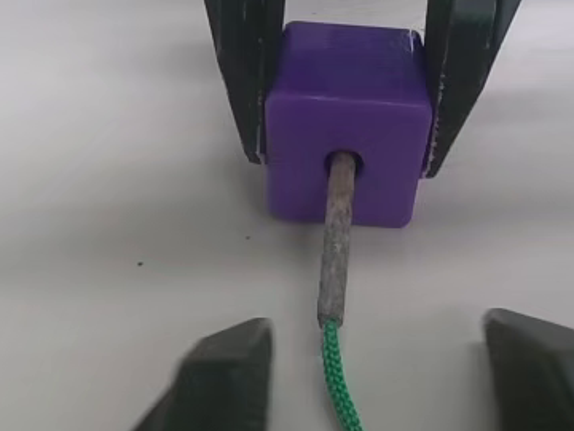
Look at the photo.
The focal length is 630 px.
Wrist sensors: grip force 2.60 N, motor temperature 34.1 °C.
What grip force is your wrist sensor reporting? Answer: 2.60 N.
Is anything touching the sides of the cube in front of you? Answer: Yes, two dark gripper fingers.
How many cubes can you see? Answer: Just one.
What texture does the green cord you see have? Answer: A braided, woven texture.
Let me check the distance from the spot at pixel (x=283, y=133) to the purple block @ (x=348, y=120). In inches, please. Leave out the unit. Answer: 0.5
